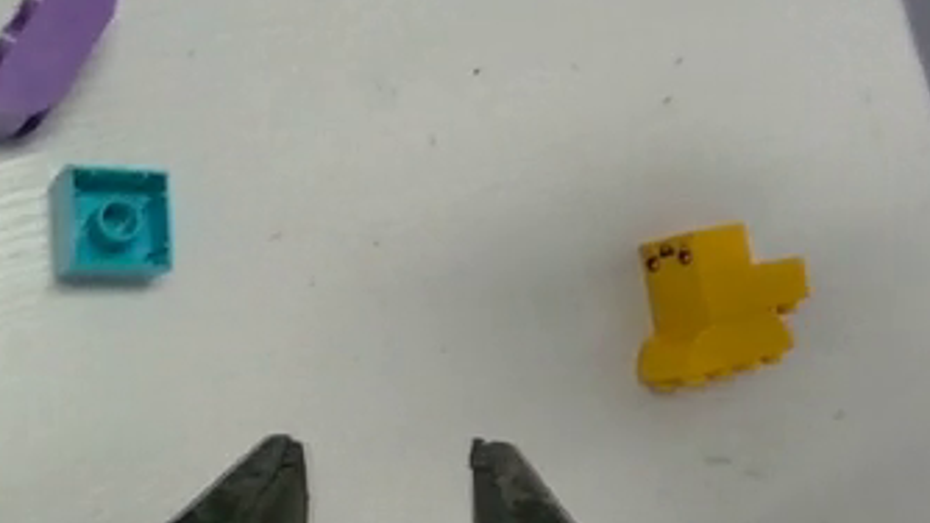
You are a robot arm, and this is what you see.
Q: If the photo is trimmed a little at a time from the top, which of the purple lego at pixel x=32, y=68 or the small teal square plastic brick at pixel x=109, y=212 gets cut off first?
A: The purple lego.
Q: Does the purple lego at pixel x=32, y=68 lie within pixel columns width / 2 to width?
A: No.
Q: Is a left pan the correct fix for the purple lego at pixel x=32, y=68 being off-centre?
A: Yes.
